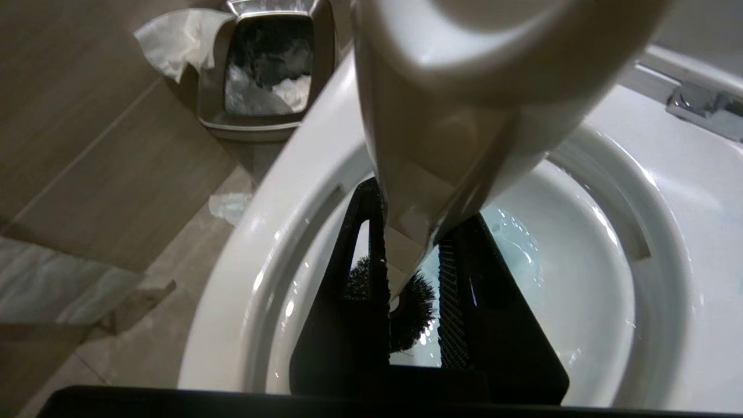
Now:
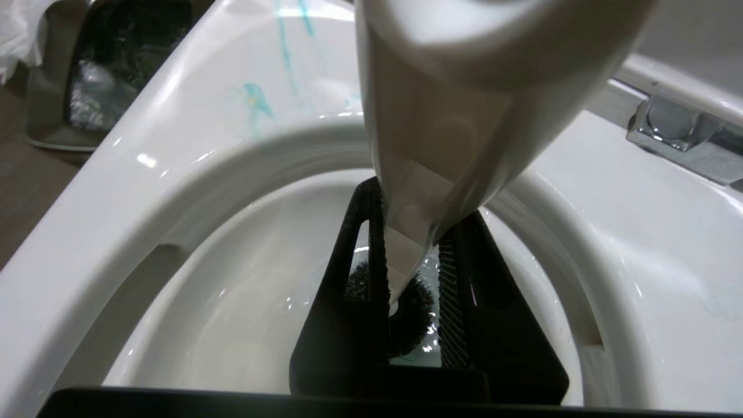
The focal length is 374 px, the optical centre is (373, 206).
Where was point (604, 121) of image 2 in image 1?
[649, 100]
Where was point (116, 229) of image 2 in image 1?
[324, 167]
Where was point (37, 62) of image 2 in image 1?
[208, 67]
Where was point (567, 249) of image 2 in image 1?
[623, 187]
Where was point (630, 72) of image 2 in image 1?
[664, 63]
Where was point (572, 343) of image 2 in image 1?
[625, 261]
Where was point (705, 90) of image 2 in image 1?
[720, 75]
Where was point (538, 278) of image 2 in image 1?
[598, 217]
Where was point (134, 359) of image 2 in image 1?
[312, 265]
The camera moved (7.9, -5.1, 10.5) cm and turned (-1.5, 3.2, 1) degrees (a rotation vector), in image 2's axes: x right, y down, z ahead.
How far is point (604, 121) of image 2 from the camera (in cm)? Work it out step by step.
Same point in image 1: (649, 100)
Lens distortion: small
Corrected for the turn = (649, 100) rotated by (1.5, -3.2, -1) degrees = (618, 89)
Disparity in y = 89 - 121 = -32 px
Pixels from centre = 89 - 206 = -117 px
Depth = (focal length · move down - pixels from centre · move ahead) / disparity = (374 · (-5.1) - (-117) · 10.5) / (-32) = (-1907.4 - (-1228.5)) / (-32) = -678.9 / (-32) = 21.2 cm
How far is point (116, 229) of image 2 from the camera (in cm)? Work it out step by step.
Same point in image 1: (324, 167)
Lens distortion: small
Corrected for the turn = (324, 167) rotated by (1.5, -3.2, -1) degrees = (302, 158)
Disparity in x = 302 - 116 = 186 px
Pixels from centre = 302 - 373 = -71 px
Depth = (focal length · move right - pixels from centre · move ahead) / disparity = (374 · 7.9 - (-71) · 10.5) / 186 = (2954.6 - (-745.5)) / 186 = 3700.1 / 186 = 19.9 cm
